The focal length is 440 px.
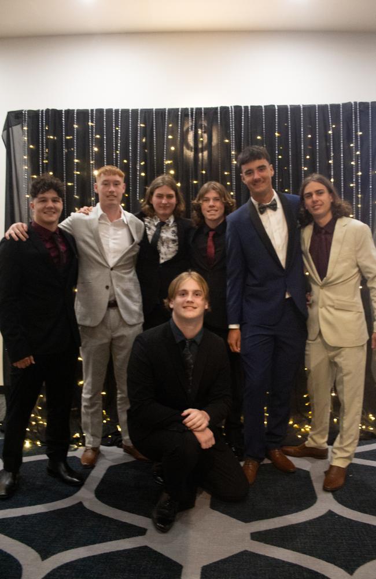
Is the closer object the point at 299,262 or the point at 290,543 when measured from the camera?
the point at 290,543

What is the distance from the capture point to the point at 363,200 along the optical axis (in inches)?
134

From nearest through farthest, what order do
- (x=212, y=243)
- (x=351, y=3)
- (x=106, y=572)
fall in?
(x=106, y=572) < (x=212, y=243) < (x=351, y=3)

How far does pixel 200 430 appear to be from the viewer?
2076 mm

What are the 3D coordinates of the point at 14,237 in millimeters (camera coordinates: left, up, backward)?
(887, 268, -2246)

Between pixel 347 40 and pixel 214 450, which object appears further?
pixel 347 40

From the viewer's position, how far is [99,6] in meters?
3.30

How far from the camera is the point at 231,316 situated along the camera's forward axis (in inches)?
100

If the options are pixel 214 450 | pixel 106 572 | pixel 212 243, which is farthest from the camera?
pixel 212 243

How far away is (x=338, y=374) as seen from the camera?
249 centimetres

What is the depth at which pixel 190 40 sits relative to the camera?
370 centimetres

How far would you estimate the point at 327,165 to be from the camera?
3408 mm

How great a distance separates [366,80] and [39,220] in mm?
3001

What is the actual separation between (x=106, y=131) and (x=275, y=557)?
3.04m

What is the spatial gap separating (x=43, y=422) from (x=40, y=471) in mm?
699

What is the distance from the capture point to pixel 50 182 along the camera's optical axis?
2.35 meters

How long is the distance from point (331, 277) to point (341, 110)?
1.69m

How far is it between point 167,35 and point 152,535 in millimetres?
3682

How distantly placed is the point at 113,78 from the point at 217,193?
1.81m

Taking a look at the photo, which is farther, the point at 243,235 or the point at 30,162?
the point at 30,162

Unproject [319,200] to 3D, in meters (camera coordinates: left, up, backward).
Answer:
(-0.73, 0.50, -2.45)

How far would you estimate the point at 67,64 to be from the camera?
3775mm

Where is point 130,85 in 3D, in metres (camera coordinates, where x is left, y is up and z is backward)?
(0.49, 1.73, -3.72)
